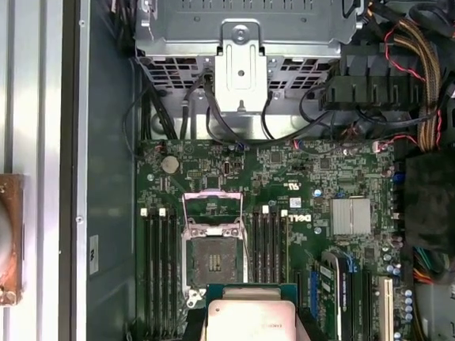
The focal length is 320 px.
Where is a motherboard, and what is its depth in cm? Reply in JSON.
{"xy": [300, 213], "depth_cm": 36.8}
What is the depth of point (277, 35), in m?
0.291
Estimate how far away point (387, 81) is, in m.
0.299
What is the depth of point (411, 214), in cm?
33.3
